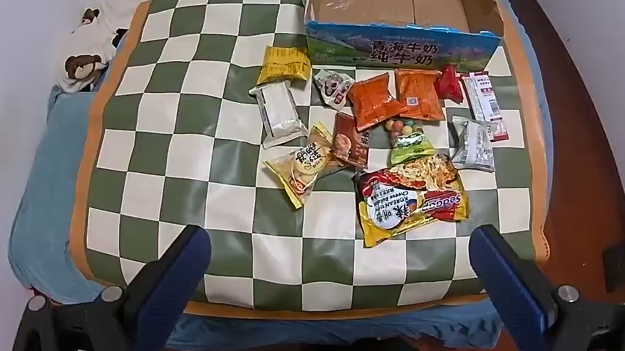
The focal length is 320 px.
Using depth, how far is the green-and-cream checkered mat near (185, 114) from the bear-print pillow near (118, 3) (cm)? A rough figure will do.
about 83 centimeters
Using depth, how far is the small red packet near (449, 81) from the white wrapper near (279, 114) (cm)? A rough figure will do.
about 26 centimeters
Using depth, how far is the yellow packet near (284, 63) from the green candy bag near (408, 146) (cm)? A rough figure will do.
about 22 centimeters
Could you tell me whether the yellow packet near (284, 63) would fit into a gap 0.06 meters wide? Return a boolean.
false
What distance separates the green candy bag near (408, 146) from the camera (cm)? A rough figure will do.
about 43 centimeters
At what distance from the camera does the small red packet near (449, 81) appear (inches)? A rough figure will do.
about 18 inches
